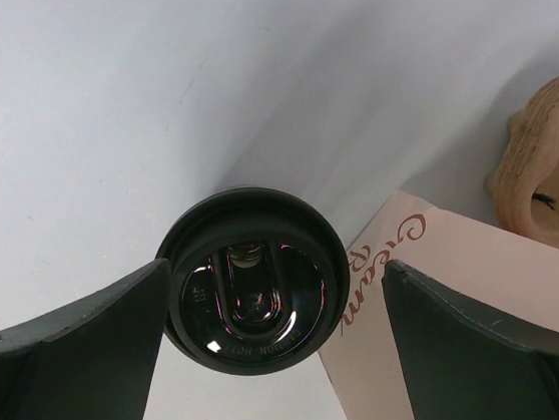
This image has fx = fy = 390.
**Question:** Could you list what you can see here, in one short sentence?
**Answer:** I can see a round black lid, a pale pink box with script lettering, part of a tan object, a pale surface and two dark gripper fingers.

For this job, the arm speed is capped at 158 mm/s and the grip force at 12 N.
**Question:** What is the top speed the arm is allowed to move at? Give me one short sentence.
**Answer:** The arm may move at up to 158 mm/s.

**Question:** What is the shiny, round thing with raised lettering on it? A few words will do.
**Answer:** A black drink cup lid

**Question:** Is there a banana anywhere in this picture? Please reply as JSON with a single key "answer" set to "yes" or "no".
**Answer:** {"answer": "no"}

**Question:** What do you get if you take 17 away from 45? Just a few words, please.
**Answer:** 28

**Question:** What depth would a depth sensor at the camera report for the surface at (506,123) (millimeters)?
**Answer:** 264

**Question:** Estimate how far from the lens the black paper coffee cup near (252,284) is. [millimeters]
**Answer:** 161

